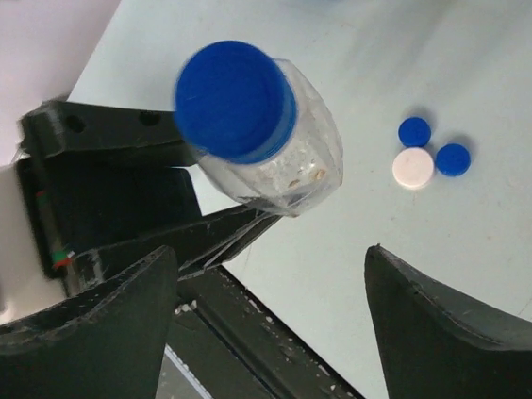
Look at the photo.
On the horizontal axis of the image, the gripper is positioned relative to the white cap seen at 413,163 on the left.
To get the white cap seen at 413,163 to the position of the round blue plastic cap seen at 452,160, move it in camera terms 3.1 centimetres right, 0.1 centimetres up and 1.5 centimetres back.
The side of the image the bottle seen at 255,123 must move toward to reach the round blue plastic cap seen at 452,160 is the right.
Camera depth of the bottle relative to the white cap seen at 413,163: closer.
